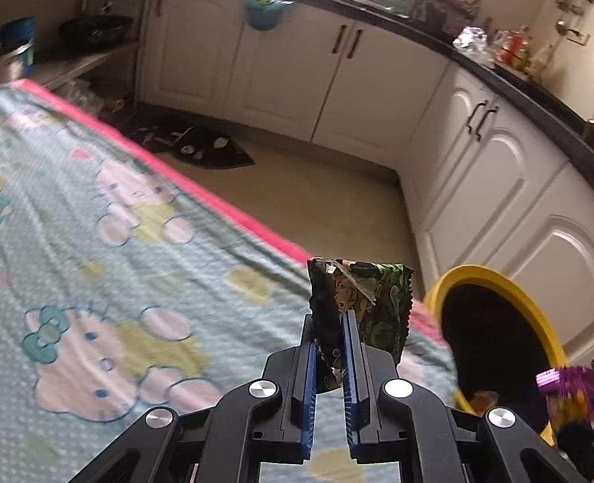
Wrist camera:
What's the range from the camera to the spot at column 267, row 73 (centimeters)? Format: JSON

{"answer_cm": 124.1}

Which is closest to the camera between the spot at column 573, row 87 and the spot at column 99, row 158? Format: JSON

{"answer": "spot at column 99, row 158"}

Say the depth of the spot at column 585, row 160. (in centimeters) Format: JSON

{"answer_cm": 40.9}

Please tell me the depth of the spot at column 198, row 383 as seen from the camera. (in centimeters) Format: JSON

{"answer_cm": 19.0}

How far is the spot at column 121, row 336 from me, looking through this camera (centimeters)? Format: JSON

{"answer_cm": 19.3}

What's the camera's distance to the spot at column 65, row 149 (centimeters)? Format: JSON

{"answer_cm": 29.1}

